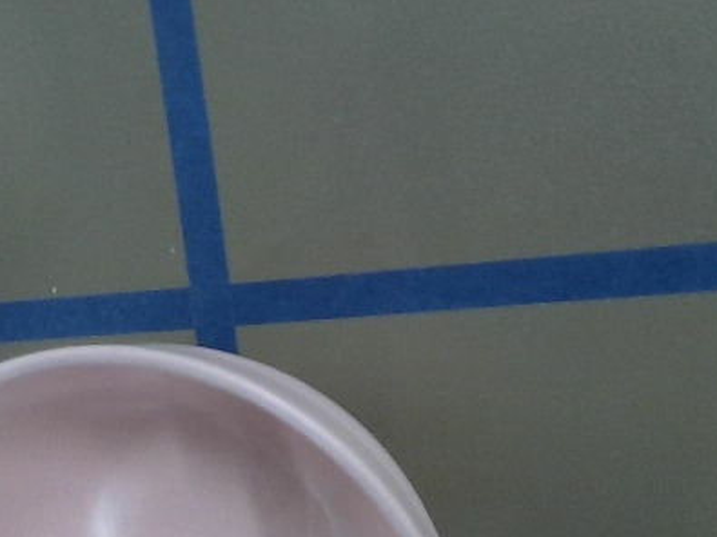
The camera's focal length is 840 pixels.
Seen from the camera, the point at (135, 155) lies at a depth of 194 millimetres.
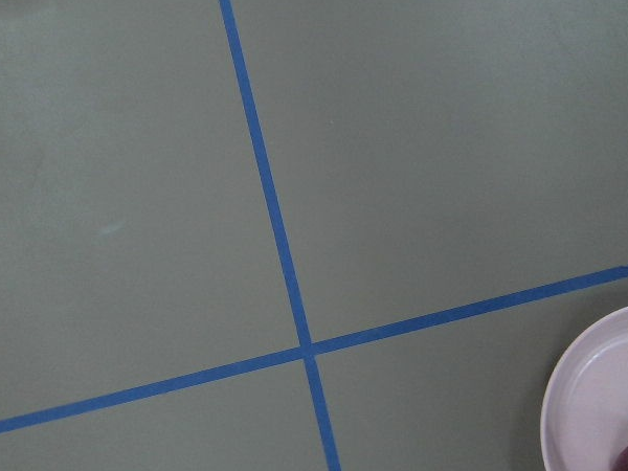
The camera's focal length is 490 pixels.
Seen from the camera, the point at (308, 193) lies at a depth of 422 millimetres.
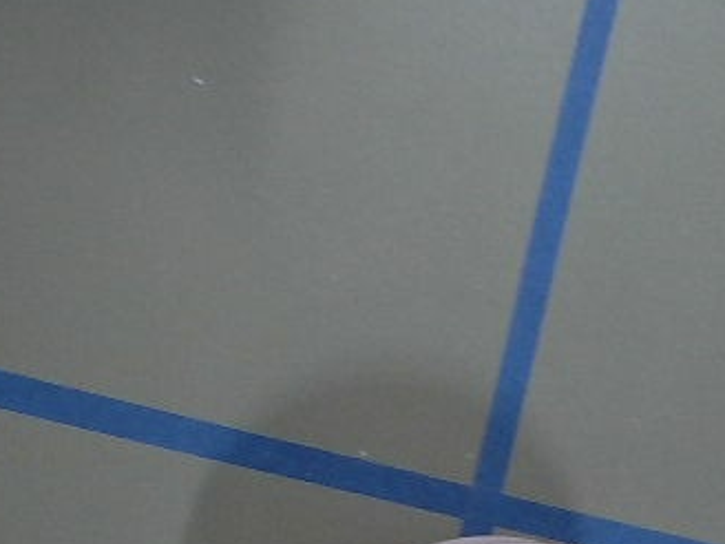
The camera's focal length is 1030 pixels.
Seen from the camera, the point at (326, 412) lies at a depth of 297 millimetres.
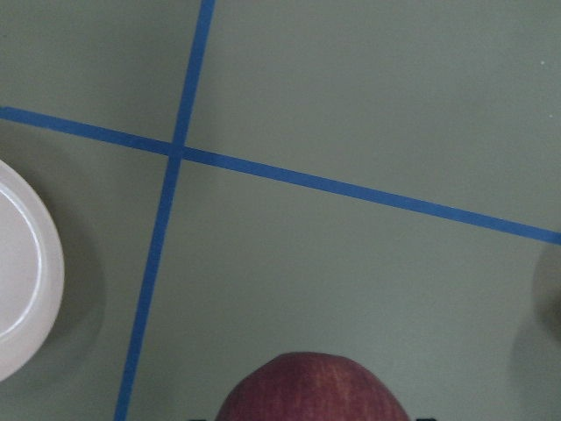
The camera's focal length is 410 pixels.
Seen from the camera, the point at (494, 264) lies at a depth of 348 millimetres.
